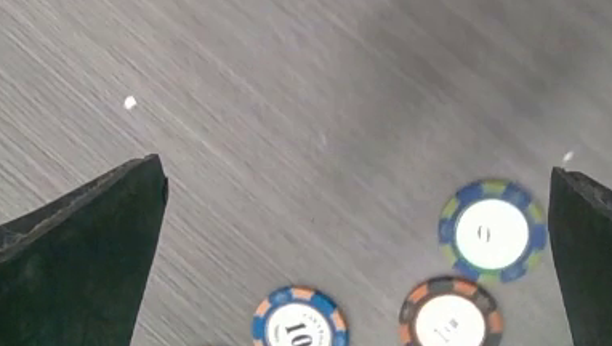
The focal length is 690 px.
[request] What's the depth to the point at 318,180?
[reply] Roughly 27.6 cm.
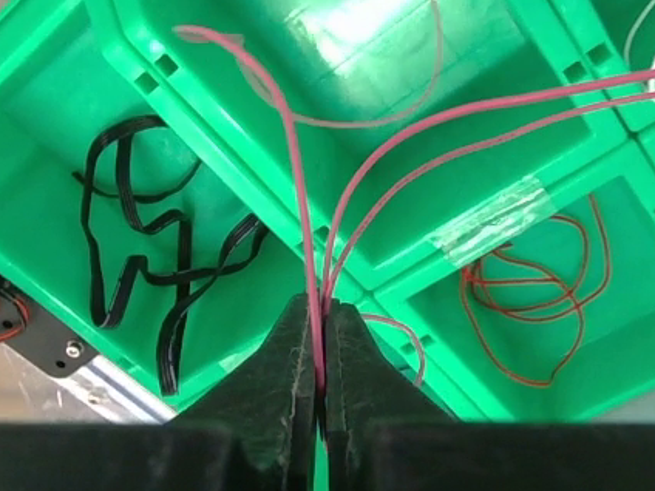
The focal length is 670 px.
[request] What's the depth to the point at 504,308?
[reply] Roughly 38.1 cm.
